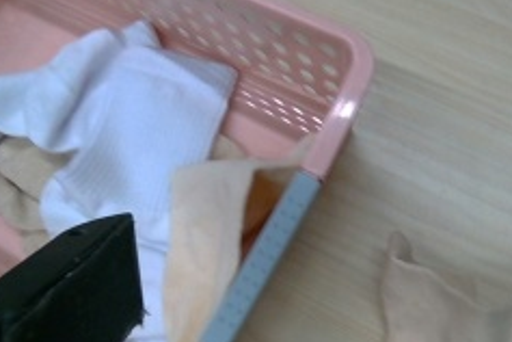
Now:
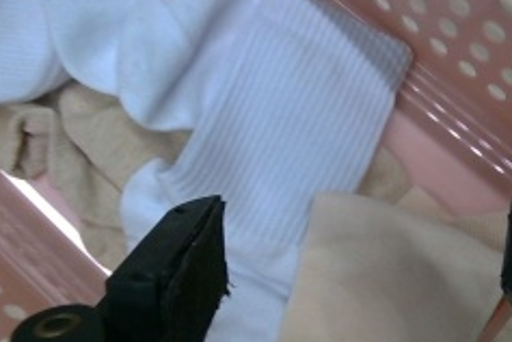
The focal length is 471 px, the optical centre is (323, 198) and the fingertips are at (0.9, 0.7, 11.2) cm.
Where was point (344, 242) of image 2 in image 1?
[191, 196]
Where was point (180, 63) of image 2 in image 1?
[67, 105]
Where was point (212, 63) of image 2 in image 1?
[93, 104]
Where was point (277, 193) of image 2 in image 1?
[149, 179]
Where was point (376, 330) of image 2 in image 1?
[224, 252]
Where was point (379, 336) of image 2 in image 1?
[226, 256]
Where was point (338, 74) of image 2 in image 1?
[180, 92]
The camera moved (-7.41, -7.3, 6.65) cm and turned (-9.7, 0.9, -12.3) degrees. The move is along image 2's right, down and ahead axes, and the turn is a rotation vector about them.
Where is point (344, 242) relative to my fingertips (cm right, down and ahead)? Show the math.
Same point in image 1: (191, 196)
Lens distortion: small
Corrected for the turn = (191, 196) rotated by (9.7, -0.9, 12.3) degrees = (192, 86)
Disparity in y = 86 - 242 = -156 px
Pixels from centre = 86 - 198 = -112 px
Depth = (focal length * move down - pixels from centre * move ahead) / disparity = (471 * (-7.3) - (-112) * 6.65) / (-156) = (-3438.3 - (-744.8)) / (-156) = -2693.5 / (-156) = 17.3 cm
Right of the camera = (x - centre x) * depth / focal length = (344 - 323) * 17.3 / 471 = 0.8 cm
Down from the camera = (y - centre y) * depth / focal length = (242 - 198) * 17.3 / 471 = 1.6 cm
From the fingertips = (right, down, depth) - fingertips = (0.8, 1.6, 17.3) - (0.9, 0.7, 11.2) = (-0.1, 0.9, 6.1) cm
Between the fingers? no
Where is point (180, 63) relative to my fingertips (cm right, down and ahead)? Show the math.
Same point in image 1: (67, 105)
Lens distortion: small
Corrected for the turn = (67, 105) rotated by (9.7, -0.9, 12.3) degrees = (78, -41)
Disparity in y = -41 - 63 = -104 px
Pixels from centre = -41 - 198 = -239 px
Depth = (focal length * move down - pixels from centre * move ahead) / disparity = (471 * (-7.3) - (-239) * 6.65) / (-104) = (-3438.3 - (-1589.35)) / (-104) = -1848.95 / (-104) = 17.8 cm
Right of the camera = (x - centre x) * depth / focal length = (180 - 323) * 17.8 / 471 = -5.4 cm
Down from the camera = (y - centre y) * depth / focal length = (63 - 198) * 17.8 / 471 = -5.1 cm
From the fingertips = (right, down, depth) - fingertips = (-5.4, -5.1, 17.8) - (0.9, 0.7, 11.2) = (-6.3, -5.8, 6.6) cm
Between the fingers? no
